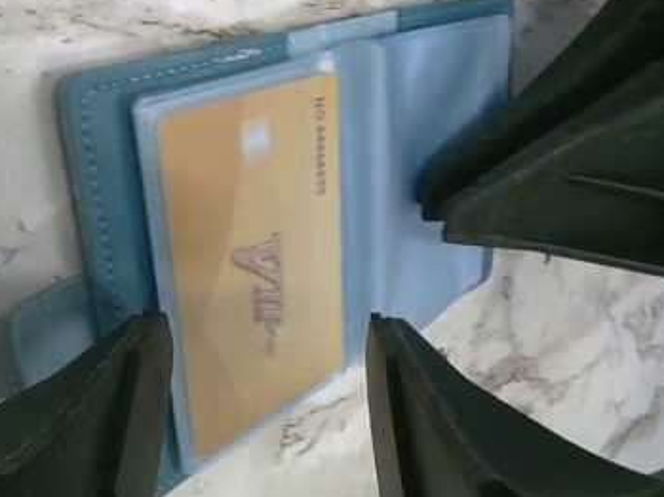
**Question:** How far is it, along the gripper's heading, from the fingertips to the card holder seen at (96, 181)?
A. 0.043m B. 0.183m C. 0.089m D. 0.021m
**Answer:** D

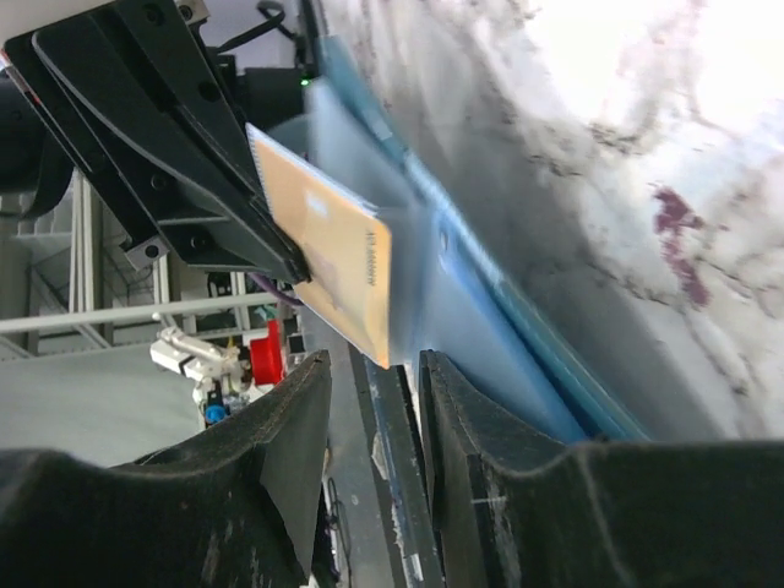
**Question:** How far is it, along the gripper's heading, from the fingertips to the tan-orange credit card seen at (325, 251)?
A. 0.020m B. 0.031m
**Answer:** B

